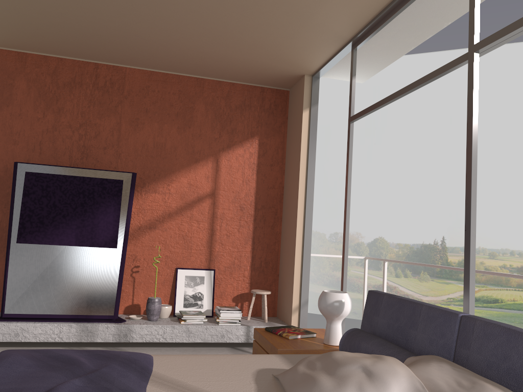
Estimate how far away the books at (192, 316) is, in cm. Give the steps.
Edges: (181, 316), (205, 316)
Real size ~ 26.6 cm
Size in the image = 205 - 181 = 24 px
Focal length ~ 450 px
Distance = focal length * real size / size in the image = 450 * 26.6 / 24 = 498.8 cm
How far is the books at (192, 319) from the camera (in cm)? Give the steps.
Edges: (178, 319), (207, 320)
Real size ~ 32.5 cm
Size in the image = sqrt((207 - 178)**2 + (320 - 319)**2) = 29 px
Distance = focal length * real size / size in the image = 450 * 32.5 / 29 = 504.3 cm
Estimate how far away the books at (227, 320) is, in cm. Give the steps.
Edges: (216, 320), (240, 321)
Real size ~ 27.6 cm
Size in the image = sqrt((240 - 216)**2 + (321 - 320)**2) = 24 px
Distance = focal length * real size / size in the image = 450 * 27.6 / 24 = 517.5 cm
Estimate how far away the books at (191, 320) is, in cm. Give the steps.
Edges: (178, 321), (207, 320)
Real size ~ 31.0 cm
Size in the image = sqrt((207 - 178)**2 + (321 - 320)**2) = 29 px
Distance = focal length * real size / size in the image = 450 * 31.0 / 29 = 481.0 cm
